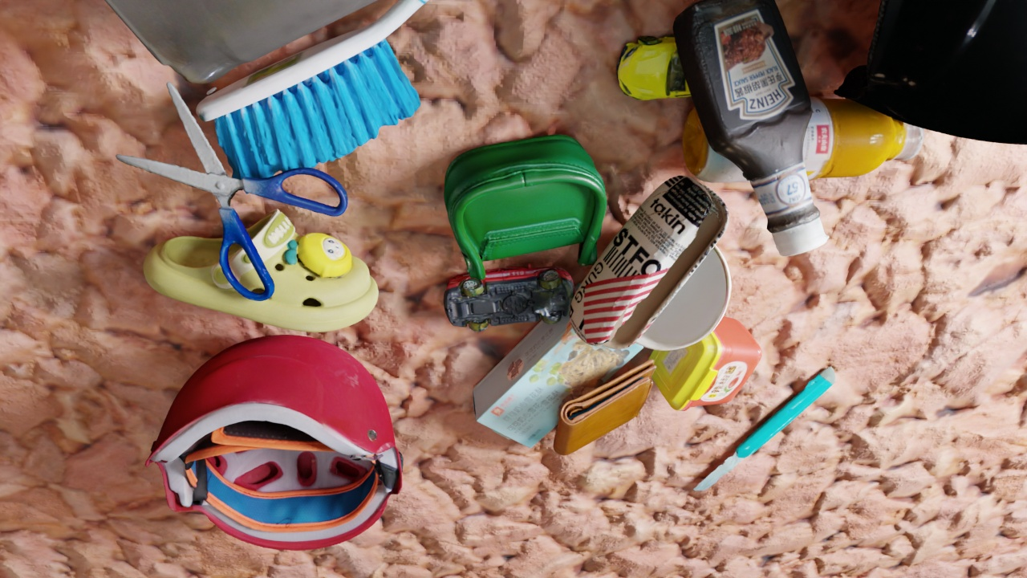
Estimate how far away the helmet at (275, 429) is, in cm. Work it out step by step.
Edge pixels: (148, 458), (402, 458)
Real size parallel to the image plane ≈ 23.8 cm
Size in pixels = 402 - 148 = 254 px
Focal length ≈ 740 px
Depth = focal length × real size / size in pixels = 740 × 23.8 / 254 = 69.3 cm
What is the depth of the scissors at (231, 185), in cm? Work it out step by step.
Edge pixels: (117, 154), (274, 289)
Real size parallel to the image plane ≈ 15.4 cm
Size in pixels = √((274 - 117)² + (289 - 154)²) = 207 px
Depth = focal length × real size / size in pixels = 740 × 15.4 / 207 = 55.1 cm
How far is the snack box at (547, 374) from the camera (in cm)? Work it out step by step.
Edge pixels: (522, 444), (635, 344)
Real size parallel to the image plane ≈ 15.1 cm
Size in pixels = √((635 - 522)² + (444 - 344)²) = 151 px
Depth = focal length × real size / size in pixels = 740 × 15.1 / 151 = 74.0 cm
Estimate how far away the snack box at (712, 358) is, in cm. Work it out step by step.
Edge pixels: (660, 391), (757, 343)
Real size parallel to the image plane ≈ 10.8 cm
Size in pixels = √((757 - 660)² + (391 - 343)²) = 108 px
Depth = focal length × real size / size in pixels = 740 × 10.8 / 108 = 74.0 cm
